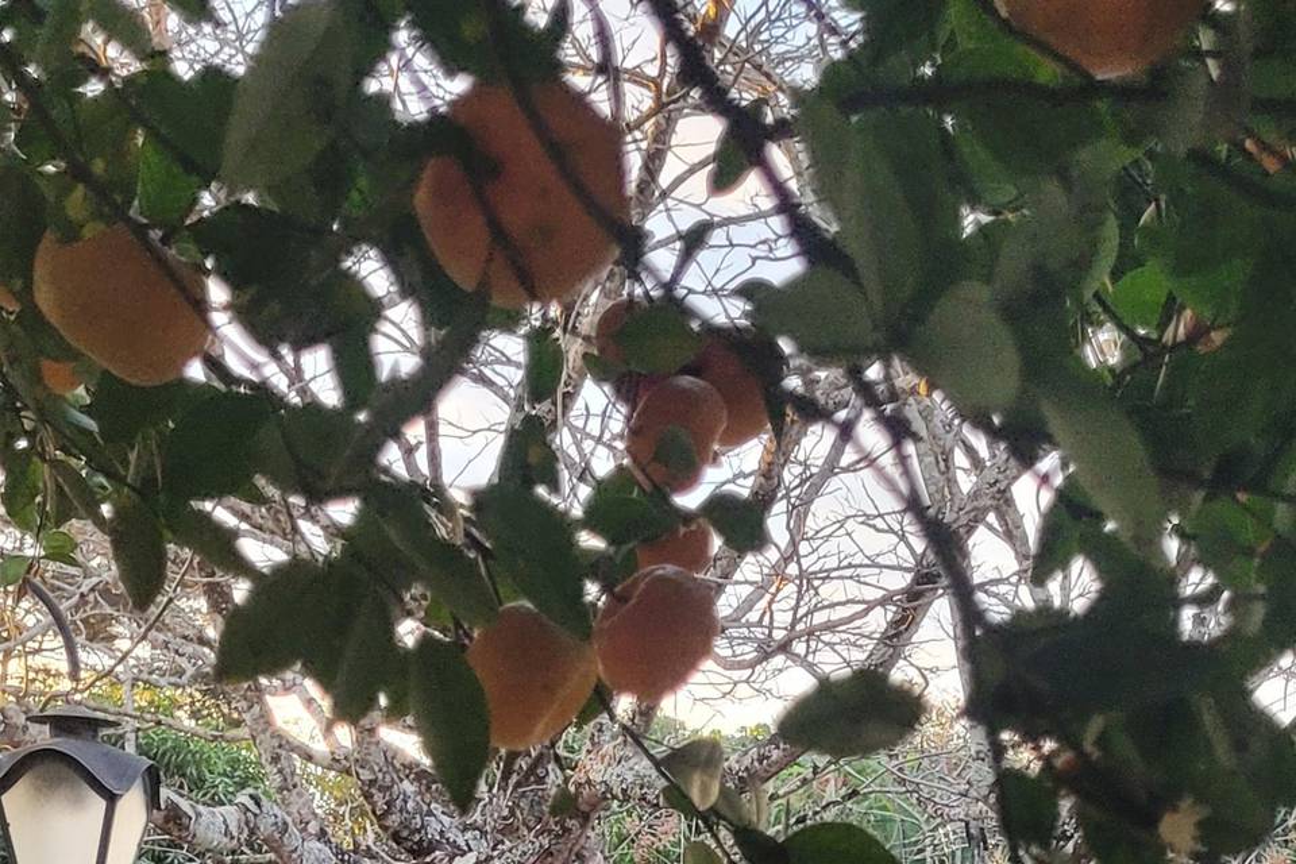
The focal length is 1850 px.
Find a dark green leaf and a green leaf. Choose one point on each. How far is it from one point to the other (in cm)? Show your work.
Dark green leaf: at (450, 717), depth ≈ 92.1 cm
Green leaf: at (1104, 452), depth ≈ 67.9 cm
Gap in the image plane ≈ 29.8 cm
Depth gap = 92.1 − 67.9 = 24.2 cm
Distance = √(gap in the image plane² + depth gap²) = √(29.8² + 24.2²) = 38.4 cm
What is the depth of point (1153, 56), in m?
0.846
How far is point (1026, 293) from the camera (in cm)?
72.5
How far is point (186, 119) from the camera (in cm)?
101.7
